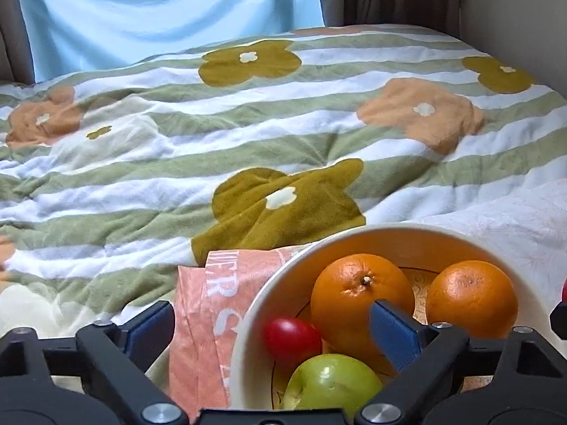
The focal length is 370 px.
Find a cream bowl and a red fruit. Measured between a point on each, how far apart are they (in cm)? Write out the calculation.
Cream bowl: at (413, 248), depth ≈ 23.9 cm
Red fruit: at (291, 340), depth ≈ 19.5 cm
Gap in the image plane ≈ 9.7 cm
Depth gap = 23.9 - 19.5 = 4.4 cm
Total distance = √(gap in the image plane² + depth gap²) = √(9.7² + 4.4²) = 10.7 cm
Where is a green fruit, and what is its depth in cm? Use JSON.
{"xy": [330, 380], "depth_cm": 15.8}
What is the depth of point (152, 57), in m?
1.026
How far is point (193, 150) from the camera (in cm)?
70.3
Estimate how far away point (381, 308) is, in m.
0.136
